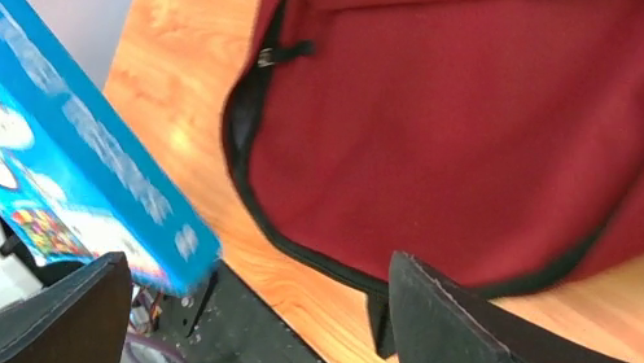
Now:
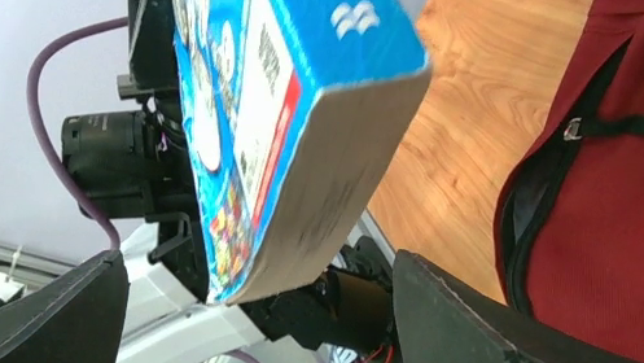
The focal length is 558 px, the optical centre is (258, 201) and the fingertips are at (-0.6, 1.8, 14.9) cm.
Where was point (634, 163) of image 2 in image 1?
[306, 76]
